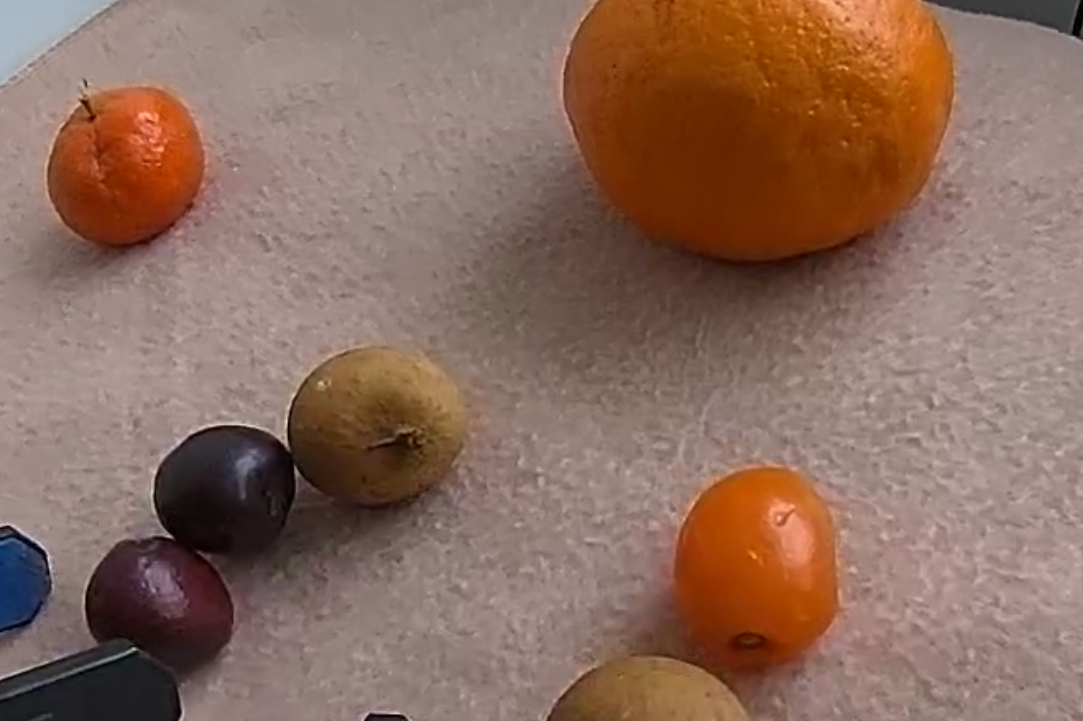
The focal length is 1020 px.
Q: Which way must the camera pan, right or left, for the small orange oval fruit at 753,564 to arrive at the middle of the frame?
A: Right
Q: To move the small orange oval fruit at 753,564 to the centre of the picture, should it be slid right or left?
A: Left
